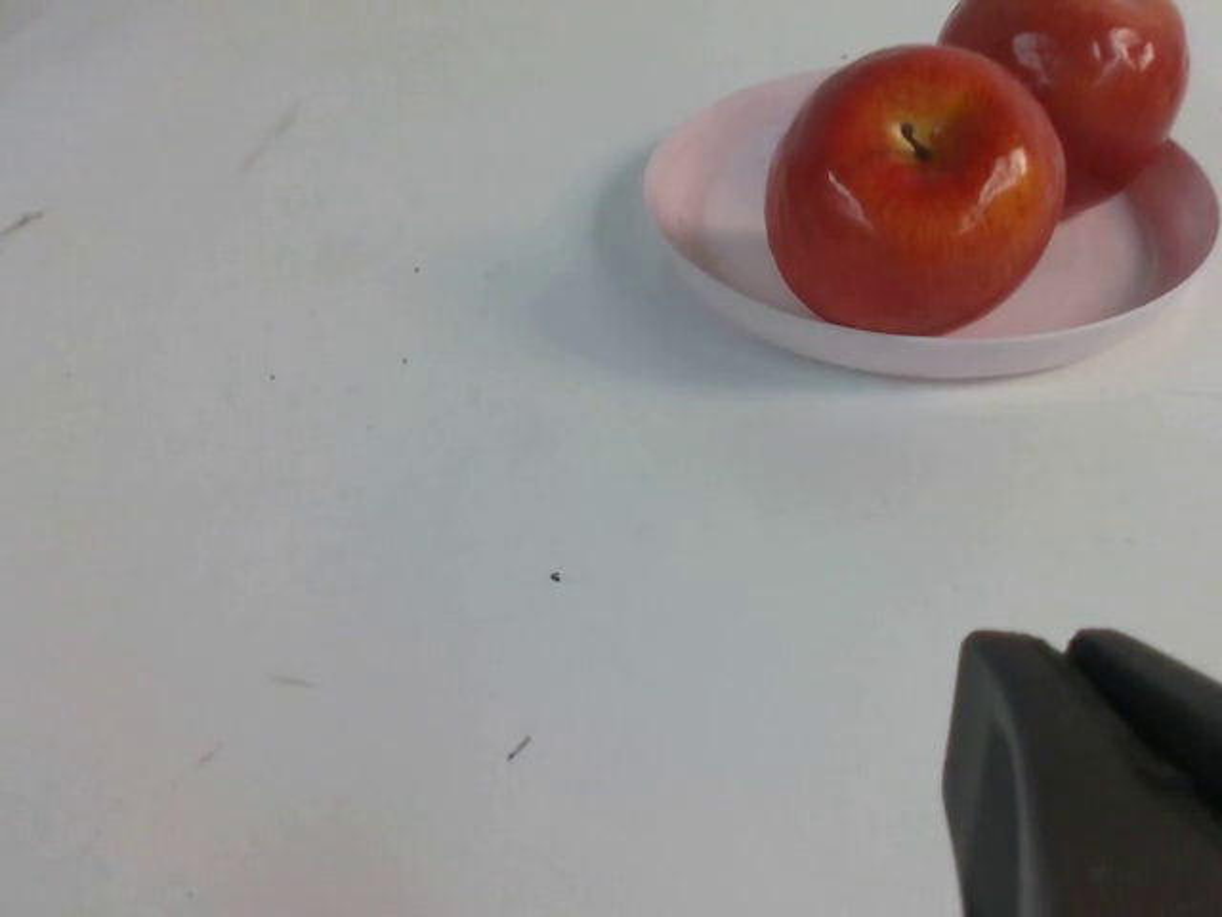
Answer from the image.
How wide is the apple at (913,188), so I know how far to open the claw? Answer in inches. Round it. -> 3 inches
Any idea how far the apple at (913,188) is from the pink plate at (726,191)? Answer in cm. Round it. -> 13 centimetres
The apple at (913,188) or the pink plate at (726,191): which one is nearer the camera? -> The apple
